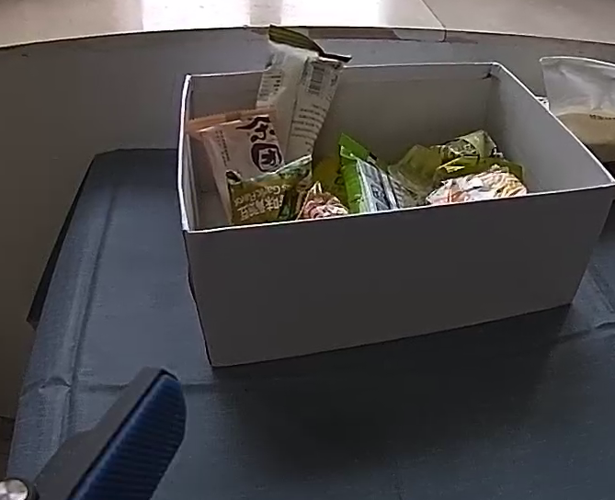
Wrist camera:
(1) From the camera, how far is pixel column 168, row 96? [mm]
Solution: About 553 millimeters
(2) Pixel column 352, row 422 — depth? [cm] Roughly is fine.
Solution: About 35 centimeters
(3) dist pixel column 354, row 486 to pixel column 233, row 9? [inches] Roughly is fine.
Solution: About 19 inches
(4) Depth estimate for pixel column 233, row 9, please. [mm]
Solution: About 558 millimeters
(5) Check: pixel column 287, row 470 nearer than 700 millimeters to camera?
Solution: Yep
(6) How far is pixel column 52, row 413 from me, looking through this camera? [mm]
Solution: About 347 millimeters
